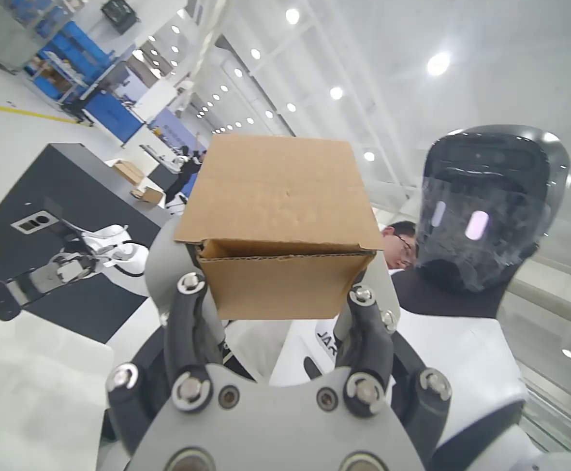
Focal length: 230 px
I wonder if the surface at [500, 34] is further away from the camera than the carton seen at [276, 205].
yes
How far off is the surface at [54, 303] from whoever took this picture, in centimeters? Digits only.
97.8
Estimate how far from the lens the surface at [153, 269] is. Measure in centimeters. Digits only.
8.6
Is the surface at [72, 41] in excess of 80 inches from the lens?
yes
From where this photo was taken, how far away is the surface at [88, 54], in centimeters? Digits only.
435.2
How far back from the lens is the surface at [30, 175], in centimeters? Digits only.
80.0
